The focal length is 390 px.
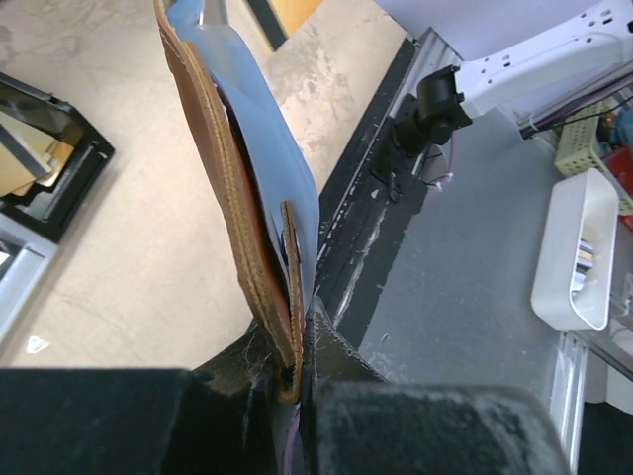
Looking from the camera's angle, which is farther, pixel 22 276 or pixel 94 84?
pixel 94 84

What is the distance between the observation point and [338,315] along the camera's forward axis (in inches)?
20.74

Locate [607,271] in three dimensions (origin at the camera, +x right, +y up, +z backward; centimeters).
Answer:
(54.4, -5.8, -72.2)

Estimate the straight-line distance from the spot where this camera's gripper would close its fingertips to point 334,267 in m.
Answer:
0.400

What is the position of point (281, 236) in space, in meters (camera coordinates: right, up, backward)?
(-0.009, 0.001, -0.090)

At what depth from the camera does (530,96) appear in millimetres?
808

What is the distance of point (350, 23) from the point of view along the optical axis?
69.2 cm

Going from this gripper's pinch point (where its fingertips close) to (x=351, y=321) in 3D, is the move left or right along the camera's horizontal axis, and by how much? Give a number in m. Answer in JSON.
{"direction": "right", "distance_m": 0.050}

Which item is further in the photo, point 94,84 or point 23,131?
point 94,84

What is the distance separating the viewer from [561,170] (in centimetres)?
85.6

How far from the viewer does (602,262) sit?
0.737m

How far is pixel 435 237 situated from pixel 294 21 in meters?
0.489

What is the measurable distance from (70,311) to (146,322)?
0.074m

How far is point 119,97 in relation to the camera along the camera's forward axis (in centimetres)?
46.9

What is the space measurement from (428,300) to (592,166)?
519 mm

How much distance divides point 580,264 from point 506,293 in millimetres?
175

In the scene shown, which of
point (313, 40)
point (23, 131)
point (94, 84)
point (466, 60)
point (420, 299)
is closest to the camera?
point (23, 131)

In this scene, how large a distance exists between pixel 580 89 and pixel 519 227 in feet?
0.962

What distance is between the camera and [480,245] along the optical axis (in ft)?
2.265

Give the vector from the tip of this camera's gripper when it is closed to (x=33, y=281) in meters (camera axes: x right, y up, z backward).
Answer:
(-0.263, -0.013, -0.209)

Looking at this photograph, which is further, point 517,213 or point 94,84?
point 517,213

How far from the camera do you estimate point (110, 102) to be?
0.463 meters

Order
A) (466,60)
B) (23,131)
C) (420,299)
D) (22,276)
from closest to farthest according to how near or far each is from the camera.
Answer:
1. (22,276)
2. (23,131)
3. (420,299)
4. (466,60)

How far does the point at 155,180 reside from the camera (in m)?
0.465

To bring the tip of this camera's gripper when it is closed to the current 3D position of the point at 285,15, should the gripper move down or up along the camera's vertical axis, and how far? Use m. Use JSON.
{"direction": "up", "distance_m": 0.151}

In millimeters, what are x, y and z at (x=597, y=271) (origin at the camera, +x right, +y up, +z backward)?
(534, -59, -735)

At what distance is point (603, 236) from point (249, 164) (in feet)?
2.955
